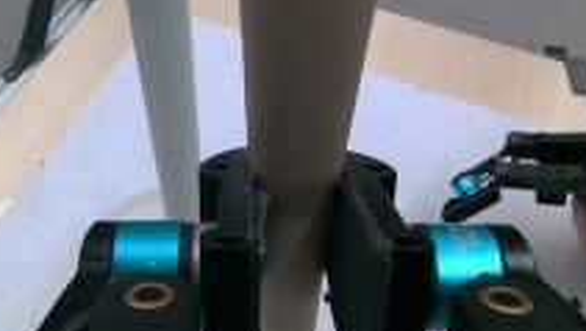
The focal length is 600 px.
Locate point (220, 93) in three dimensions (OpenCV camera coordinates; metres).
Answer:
(-0.062, -0.061, 0.510)

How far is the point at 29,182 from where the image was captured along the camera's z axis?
443 millimetres

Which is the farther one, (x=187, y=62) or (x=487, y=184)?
(x=487, y=184)

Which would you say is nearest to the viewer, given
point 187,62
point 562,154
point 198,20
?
point 187,62

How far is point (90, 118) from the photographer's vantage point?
1.581 ft

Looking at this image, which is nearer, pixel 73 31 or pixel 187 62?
pixel 187 62

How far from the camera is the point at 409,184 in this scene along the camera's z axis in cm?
47.5

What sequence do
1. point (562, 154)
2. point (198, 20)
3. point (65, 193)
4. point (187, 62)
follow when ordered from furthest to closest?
point (198, 20) → point (65, 193) → point (562, 154) → point (187, 62)

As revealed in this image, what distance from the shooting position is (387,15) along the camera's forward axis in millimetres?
608

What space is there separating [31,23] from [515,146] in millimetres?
1271

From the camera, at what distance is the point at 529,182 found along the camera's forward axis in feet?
1.263

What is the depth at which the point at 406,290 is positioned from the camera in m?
0.075

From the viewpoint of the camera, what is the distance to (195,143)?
24.1 centimetres

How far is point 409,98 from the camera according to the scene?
0.525 metres

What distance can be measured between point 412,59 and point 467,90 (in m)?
0.058

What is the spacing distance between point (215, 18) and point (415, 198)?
10.12 inches

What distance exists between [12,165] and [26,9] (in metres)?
1.139

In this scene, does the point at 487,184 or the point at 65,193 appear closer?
the point at 487,184

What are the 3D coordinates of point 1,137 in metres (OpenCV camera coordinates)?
(-0.245, -0.023, 0.485)

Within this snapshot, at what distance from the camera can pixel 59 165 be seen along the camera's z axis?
1.489ft

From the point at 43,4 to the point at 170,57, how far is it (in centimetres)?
132.7

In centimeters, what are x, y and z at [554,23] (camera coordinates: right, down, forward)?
(67.0, -36.6, 163.2)

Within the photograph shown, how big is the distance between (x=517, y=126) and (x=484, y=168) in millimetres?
145
